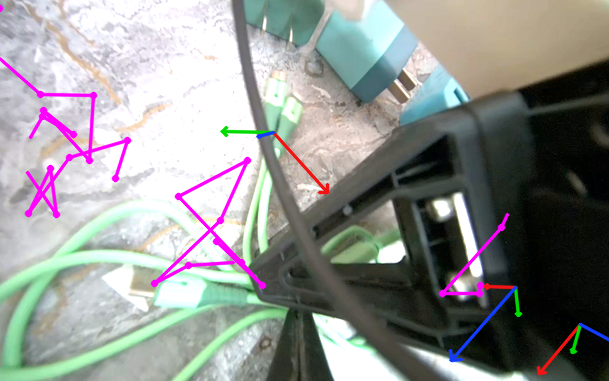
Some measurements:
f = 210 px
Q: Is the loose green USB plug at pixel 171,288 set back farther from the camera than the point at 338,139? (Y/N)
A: N.
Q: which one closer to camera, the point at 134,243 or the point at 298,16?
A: Pretty sure it's the point at 134,243.
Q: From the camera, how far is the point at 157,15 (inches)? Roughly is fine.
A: 4 inches.
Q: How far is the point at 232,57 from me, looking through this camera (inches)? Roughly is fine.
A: It's 4 inches away.
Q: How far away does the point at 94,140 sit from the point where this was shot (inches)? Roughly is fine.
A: 3 inches.
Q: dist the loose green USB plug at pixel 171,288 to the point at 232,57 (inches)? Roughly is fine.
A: Best guess: 4 inches.
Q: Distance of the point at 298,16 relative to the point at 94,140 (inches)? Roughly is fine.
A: Roughly 4 inches in a straight line.
